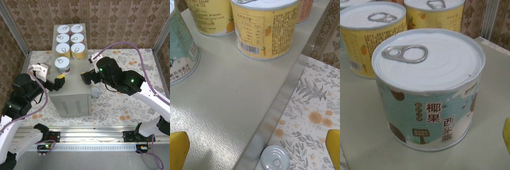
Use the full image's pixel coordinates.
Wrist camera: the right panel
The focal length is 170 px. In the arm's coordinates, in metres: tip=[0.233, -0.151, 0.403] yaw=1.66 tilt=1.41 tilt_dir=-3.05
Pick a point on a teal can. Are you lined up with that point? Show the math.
Teal can: pixel (428, 91)
Going straight down, the gripper lands at: (420, 163)
Error right in the picture ≈ 0.007 m
Error up in the picture ≈ 0.008 m
Picture right, in the arm's axes = (cos(yaw), sin(yaw)) = (cos(1.66), sin(1.66)) = (-0.089, 0.996)
Picture up, in the arm's axes = (-sin(yaw), cos(yaw)) = (-0.996, -0.089)
Move = error right * picture right + error up * picture up = 0.007 * (-0.089, 0.996) + 0.008 * (-0.996, -0.089) = (-0.009, 0.006) m
Target = tip + move = (0.233, -0.151) + (-0.009, 0.006) = (0.224, -0.145) m
Length of the move = sqrt((-0.009)^2 + 0.006^2) = 0.011 m
Lined up (within 0.02 m)? 0.011 < 0.02, so yes
